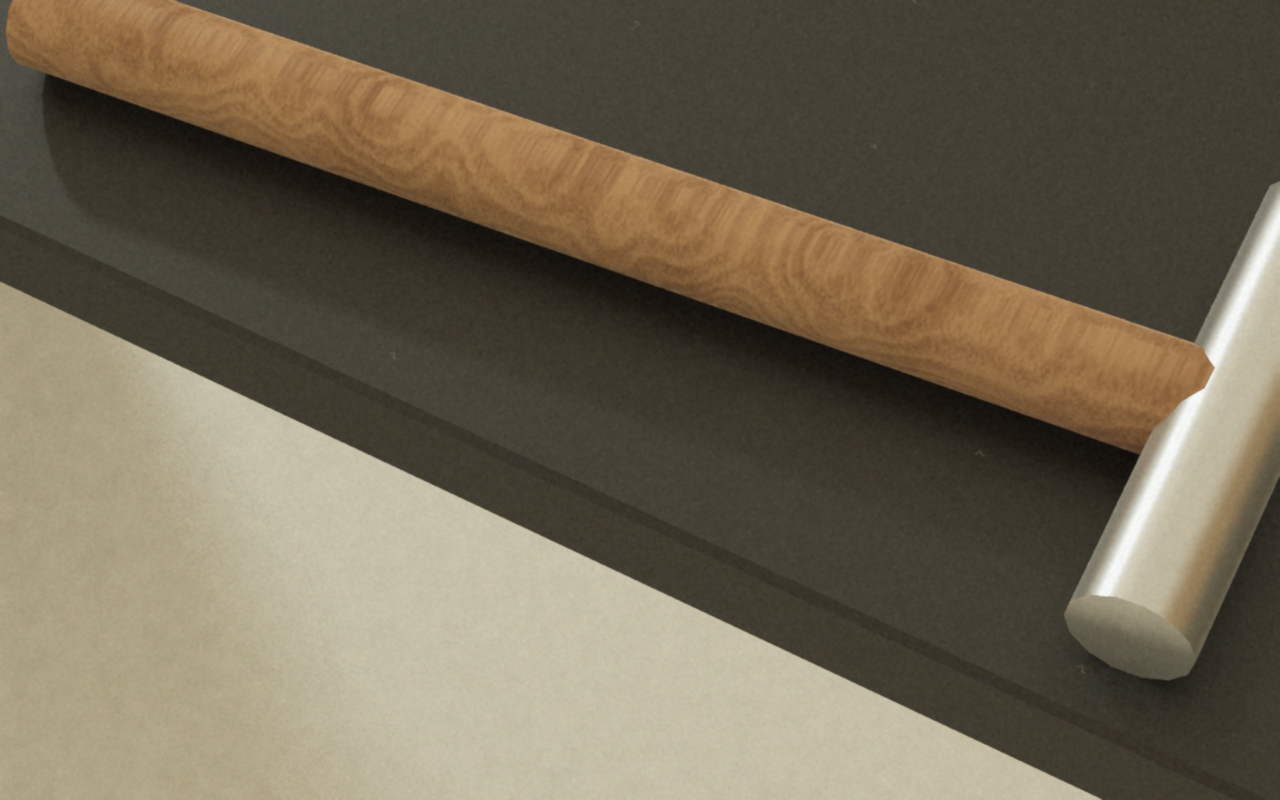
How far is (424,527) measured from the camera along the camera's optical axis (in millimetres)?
1694

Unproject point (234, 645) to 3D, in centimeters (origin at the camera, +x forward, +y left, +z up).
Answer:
(166.3, 20.5, -12.4)

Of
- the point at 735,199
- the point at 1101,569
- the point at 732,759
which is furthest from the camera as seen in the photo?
the point at 732,759

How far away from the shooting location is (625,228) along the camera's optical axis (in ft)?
2.259

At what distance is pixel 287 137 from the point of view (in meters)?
0.717

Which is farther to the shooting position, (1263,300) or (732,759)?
(732,759)

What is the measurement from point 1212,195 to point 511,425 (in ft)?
0.523

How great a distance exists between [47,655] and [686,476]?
1044 mm

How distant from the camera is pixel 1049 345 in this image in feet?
2.162

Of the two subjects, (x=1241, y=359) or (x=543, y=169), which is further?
(x=543, y=169)

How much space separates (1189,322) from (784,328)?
0.085m

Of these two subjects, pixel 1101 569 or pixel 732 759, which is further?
pixel 732 759

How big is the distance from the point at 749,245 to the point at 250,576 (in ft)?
3.404

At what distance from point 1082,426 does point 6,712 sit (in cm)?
108.0

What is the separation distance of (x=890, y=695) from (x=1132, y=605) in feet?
0.226

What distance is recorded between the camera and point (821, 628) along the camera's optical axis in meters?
0.666

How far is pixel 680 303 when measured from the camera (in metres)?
0.703

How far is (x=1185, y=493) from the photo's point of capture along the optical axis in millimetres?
635

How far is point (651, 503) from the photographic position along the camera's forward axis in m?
0.675

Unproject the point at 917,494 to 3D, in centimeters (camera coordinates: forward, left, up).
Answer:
(67.1, -5.7, -1.9)

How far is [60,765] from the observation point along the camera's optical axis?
163.1 centimetres

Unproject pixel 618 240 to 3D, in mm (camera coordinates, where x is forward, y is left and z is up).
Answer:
(690, 5, 33)

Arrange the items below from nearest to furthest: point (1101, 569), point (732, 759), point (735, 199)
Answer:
point (1101, 569)
point (735, 199)
point (732, 759)
